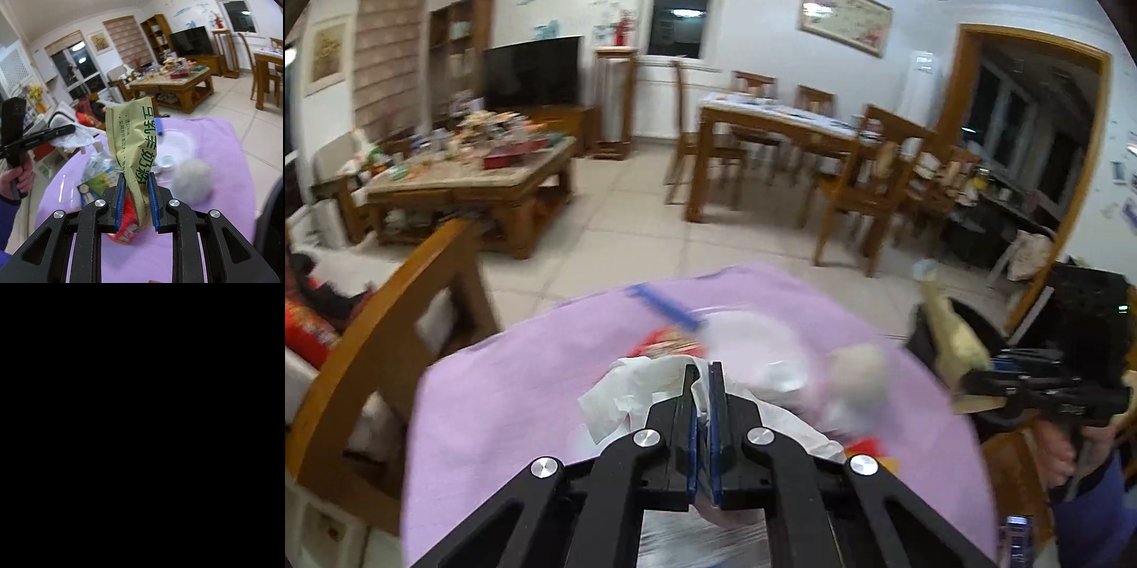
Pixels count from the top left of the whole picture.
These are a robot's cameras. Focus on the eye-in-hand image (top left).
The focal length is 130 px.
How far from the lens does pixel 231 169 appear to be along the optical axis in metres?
0.215

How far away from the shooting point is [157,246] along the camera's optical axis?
16.7cm

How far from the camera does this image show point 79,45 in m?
2.613

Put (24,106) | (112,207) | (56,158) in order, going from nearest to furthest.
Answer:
(112,207)
(24,106)
(56,158)

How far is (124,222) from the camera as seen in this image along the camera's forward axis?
0.557 ft

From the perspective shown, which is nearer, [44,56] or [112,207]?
[112,207]

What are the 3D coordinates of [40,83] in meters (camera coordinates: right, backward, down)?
(-1.605, -1.555, -0.962)

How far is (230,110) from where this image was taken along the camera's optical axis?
146.3 cm

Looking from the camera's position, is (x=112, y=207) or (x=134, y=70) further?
(x=134, y=70)

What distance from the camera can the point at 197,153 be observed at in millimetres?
283

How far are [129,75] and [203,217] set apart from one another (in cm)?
346.2

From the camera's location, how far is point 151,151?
0.417 feet

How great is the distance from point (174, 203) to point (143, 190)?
0.139ft

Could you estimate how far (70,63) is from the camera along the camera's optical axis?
270.7cm

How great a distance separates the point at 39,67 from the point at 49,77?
1.176 ft

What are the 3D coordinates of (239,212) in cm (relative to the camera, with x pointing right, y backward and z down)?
(15.9, -15.0, 11.0)

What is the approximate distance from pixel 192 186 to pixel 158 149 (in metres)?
0.173

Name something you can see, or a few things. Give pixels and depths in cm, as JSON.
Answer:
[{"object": "counter", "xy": [209, 141], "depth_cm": 29.4}, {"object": "grey fluffy ball", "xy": [194, 180], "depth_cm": 18.6}, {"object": "red wrapper", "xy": [127, 208], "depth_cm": 18.0}, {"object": "green-and-white packet", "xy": [95, 185], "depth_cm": 23.2}, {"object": "tissue", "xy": [77, 136], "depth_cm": 22.0}, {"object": "tall yellow-green bag", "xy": [134, 141], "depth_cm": 12.6}]
